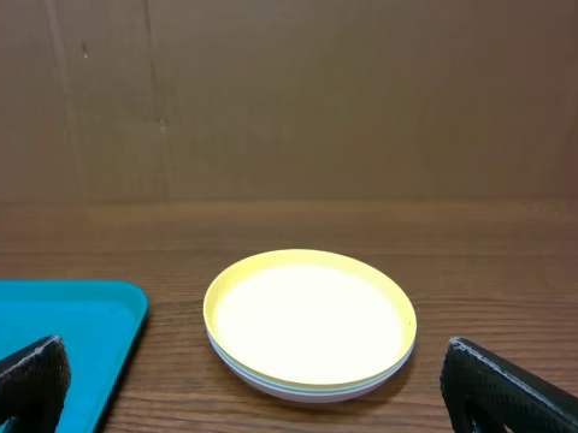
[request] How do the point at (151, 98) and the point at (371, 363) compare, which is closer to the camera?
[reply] the point at (371, 363)
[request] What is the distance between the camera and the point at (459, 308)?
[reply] 400 millimeters
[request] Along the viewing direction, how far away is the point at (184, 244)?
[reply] 506 millimeters
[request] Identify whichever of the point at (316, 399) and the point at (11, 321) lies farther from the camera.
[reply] the point at (11, 321)
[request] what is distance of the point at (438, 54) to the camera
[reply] 564 millimeters
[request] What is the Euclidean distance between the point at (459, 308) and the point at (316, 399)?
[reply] 194 millimeters
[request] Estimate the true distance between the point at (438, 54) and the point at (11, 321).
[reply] 619 millimeters
